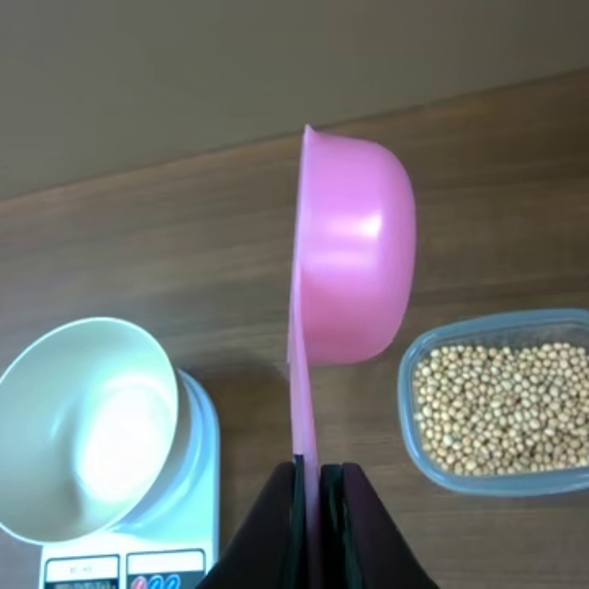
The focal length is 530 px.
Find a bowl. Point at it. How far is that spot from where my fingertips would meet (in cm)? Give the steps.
Where the fingertips would meet: pixel (318, 488), depth ≈ 9.5 cm
Bowl: pixel (516, 329), depth ≈ 38.1 cm
Ahead = object depth - fingertip depth = 38.1 - 9.5 = 28.6 cm
Right of the fingertips ≈ 14.1 cm
Down from the fingertips ≈ -0.9 cm
Straight-line distance = sqrt(ahead^2 + right^2 + down^2) = sqrt(28.6^2 + 14.1^2 + (-0.9)^2) = 31.9 cm
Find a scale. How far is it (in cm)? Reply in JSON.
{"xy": [156, 553], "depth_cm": 41.5}
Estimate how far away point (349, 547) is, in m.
0.066
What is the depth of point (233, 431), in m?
0.466
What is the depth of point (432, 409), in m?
0.371
